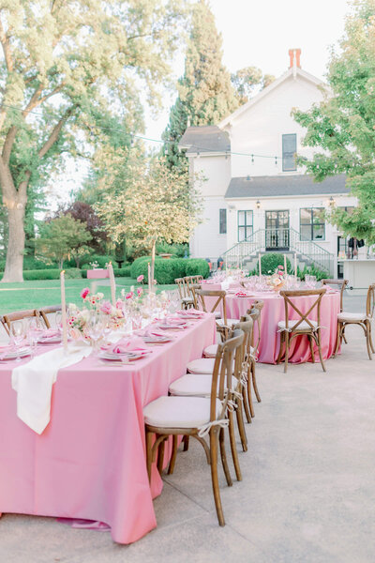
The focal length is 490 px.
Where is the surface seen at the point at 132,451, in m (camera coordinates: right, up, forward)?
(-0.32, -0.98, 2.84)

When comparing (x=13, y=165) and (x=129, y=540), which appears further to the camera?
(x=13, y=165)

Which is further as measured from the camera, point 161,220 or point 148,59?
point 148,59

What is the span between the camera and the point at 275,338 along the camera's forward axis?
720cm

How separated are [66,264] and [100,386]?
33378mm

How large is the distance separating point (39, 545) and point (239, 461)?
5.48ft

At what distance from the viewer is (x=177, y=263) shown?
22406 mm

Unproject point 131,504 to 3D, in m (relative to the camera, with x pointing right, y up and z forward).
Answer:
(-0.31, -1.26, 2.78)

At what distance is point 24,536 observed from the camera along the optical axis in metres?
2.88

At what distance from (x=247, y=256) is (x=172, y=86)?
10.9 m

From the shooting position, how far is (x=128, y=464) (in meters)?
2.83

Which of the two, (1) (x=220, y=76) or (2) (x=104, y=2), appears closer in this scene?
(2) (x=104, y=2)

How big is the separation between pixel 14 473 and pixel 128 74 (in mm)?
26507

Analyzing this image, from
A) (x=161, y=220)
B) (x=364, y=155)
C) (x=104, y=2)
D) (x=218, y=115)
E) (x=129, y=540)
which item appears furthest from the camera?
(x=218, y=115)

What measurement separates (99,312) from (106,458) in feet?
3.95

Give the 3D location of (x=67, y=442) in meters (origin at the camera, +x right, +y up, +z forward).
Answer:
(-0.73, -0.98, 3.01)

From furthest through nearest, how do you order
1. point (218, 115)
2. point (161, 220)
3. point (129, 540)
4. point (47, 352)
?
point (218, 115), point (161, 220), point (47, 352), point (129, 540)

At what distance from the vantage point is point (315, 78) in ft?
77.3

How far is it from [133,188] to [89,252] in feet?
44.7

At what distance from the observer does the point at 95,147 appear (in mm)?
27859

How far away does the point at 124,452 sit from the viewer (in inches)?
112

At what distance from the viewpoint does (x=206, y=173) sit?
90.6 ft

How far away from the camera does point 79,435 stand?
3.00 metres
